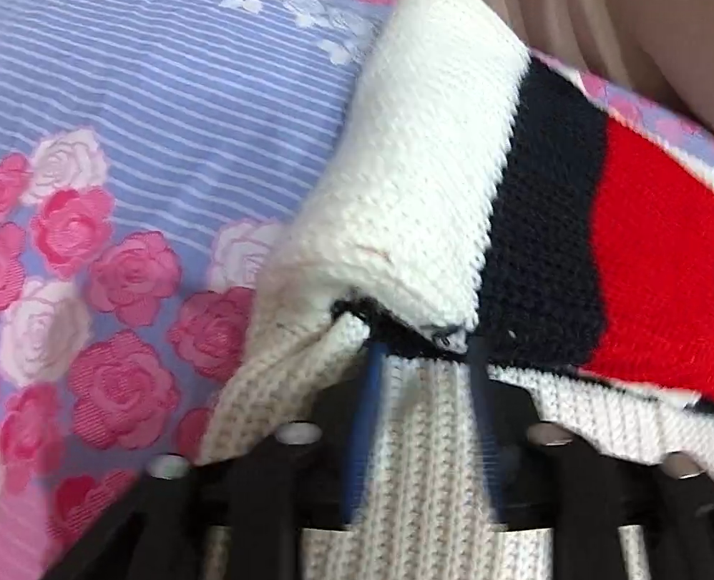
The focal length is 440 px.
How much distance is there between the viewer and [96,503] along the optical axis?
0.304 ft

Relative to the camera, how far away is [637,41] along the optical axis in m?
0.273

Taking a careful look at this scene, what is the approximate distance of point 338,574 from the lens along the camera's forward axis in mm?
105

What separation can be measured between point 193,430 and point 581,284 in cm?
14.0

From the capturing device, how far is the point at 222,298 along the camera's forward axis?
0.133 m

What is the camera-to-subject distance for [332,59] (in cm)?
18.8

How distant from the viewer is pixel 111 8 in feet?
0.553

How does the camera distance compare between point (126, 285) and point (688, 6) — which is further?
point (688, 6)

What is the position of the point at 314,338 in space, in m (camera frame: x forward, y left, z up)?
(0.123, 0.012, -0.014)

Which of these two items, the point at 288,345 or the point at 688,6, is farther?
the point at 688,6

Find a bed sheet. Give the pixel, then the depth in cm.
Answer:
(67,199), 12.8 cm

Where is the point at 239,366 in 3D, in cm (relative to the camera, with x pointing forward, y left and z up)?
(12.2, 3.4, -2.2)

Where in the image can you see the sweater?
(539,199)

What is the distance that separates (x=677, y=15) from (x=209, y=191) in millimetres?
347

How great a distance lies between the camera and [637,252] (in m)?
0.164

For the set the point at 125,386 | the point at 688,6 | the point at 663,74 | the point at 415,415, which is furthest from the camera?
the point at 663,74

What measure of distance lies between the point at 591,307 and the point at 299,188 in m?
0.117

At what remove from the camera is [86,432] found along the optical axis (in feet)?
0.332

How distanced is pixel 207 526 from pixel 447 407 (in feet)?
0.279
